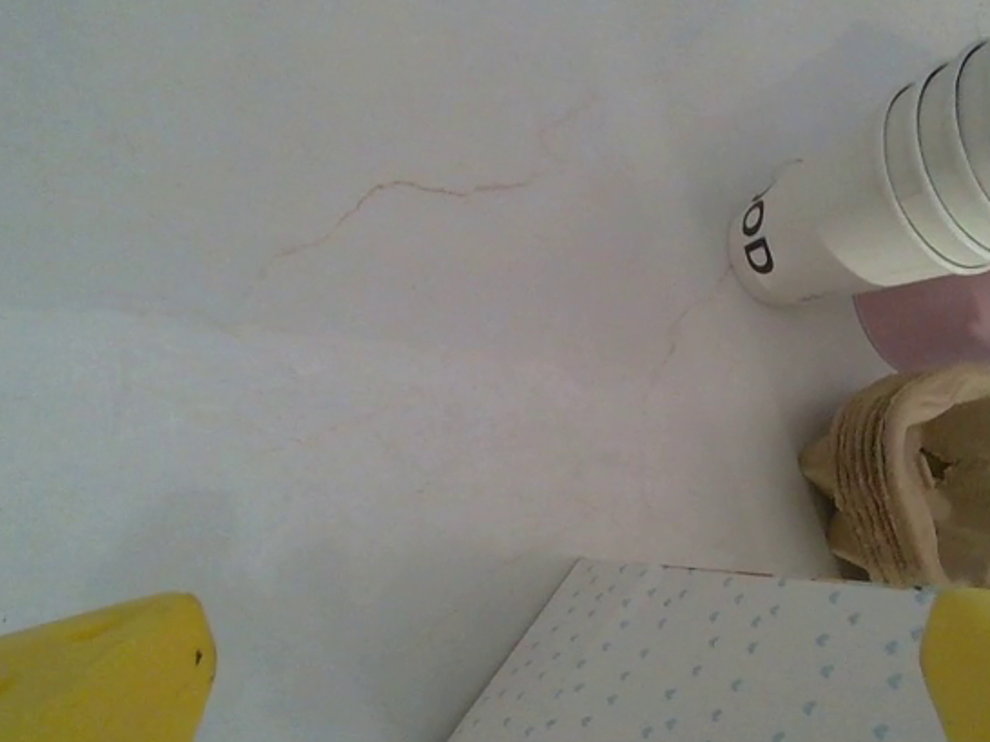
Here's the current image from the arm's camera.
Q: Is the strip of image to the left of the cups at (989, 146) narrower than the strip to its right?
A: no
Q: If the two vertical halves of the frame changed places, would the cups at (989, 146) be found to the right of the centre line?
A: no
